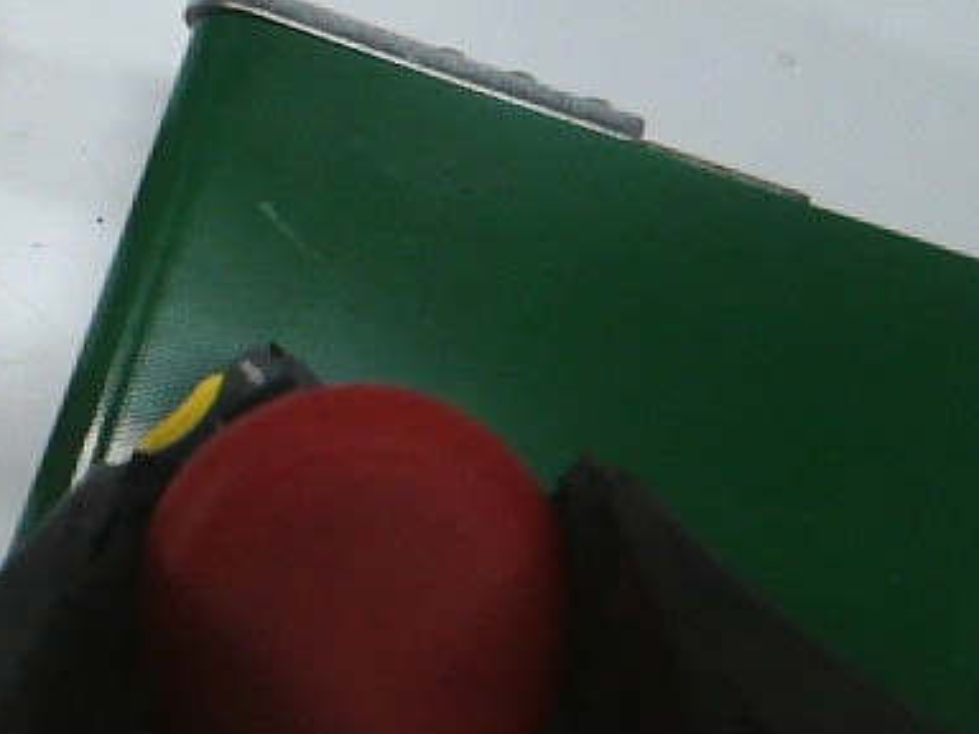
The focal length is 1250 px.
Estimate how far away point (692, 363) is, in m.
0.213
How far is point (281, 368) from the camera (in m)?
0.150
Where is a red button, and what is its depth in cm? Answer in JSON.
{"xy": [358, 551], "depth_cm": 10.3}
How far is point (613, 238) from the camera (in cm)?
21.5
